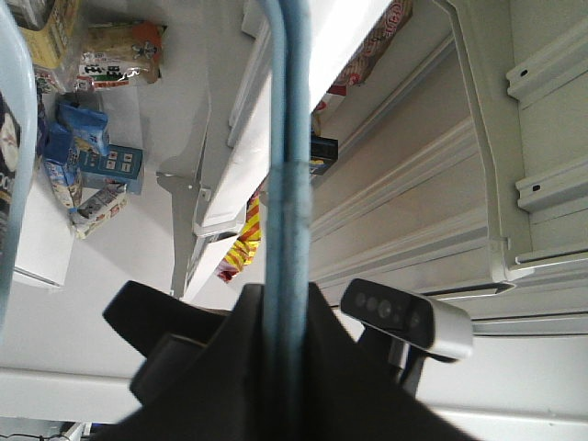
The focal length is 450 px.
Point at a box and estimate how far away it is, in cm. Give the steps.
Position in the image: (121, 167)
Edge pixels: (109, 182), (114, 145)
Span in the image = sqrt((114 - 109)^2 + (182 - 145)^2) = 37 px
Physical span: about 9.6 cm
Depth = focal length * physical span / span in the image = 450 * 9.6 / 37 = 116.8 cm
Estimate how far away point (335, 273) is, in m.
0.914
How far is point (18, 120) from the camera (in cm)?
23.2
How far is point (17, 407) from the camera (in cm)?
117.6
